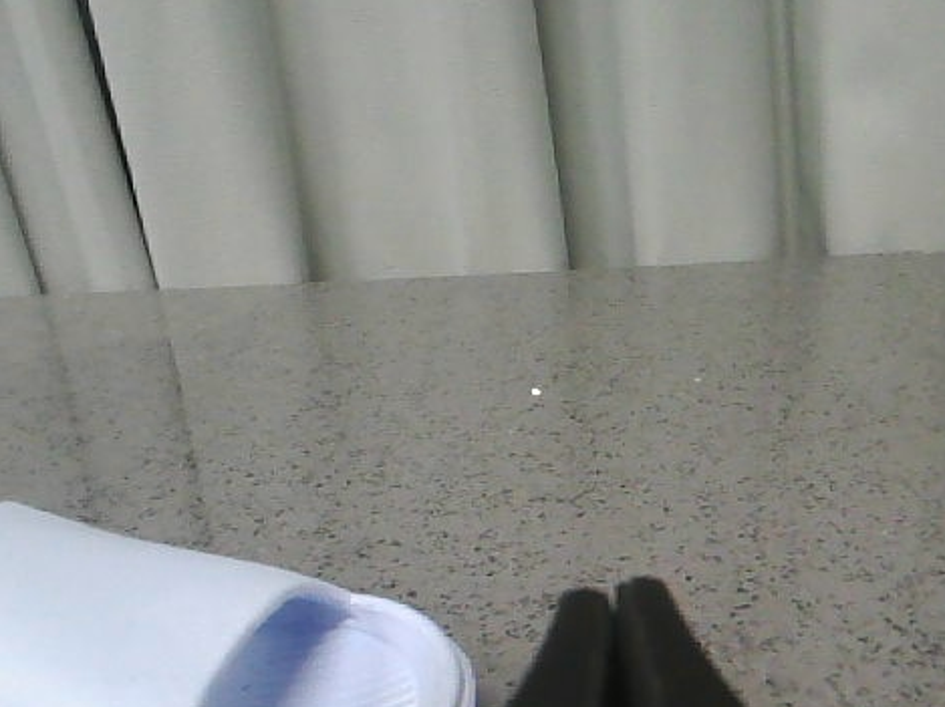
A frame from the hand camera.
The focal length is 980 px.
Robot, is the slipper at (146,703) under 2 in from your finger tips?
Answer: No
